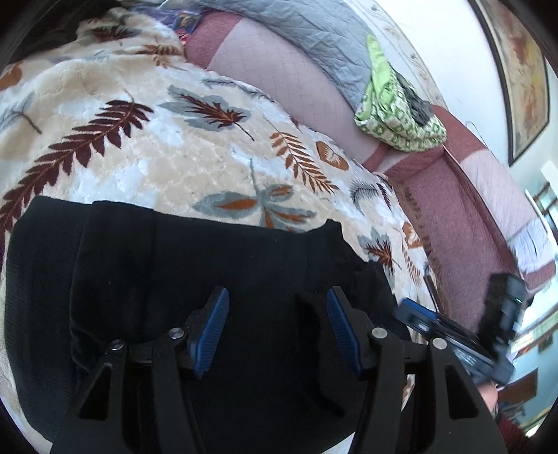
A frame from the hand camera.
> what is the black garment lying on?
It's lying on the cream fabric with the leaf print.
> Measure the cream leaf-print blanket at column 146, row 146 to the point at column 207, row 96, straight line. In mm, please.
192
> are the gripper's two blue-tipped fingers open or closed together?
They're open, with a gap between them.
> If you measured from the camera, would the cream leaf-print blanket at column 146, row 146 or the black pants at column 195, row 265 be closer?
black pants
> How much distance separates the camera from the point at column 379, row 255? In mm, please.
378
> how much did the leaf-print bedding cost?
can't tell from a photo
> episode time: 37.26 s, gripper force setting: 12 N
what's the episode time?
37.26 s
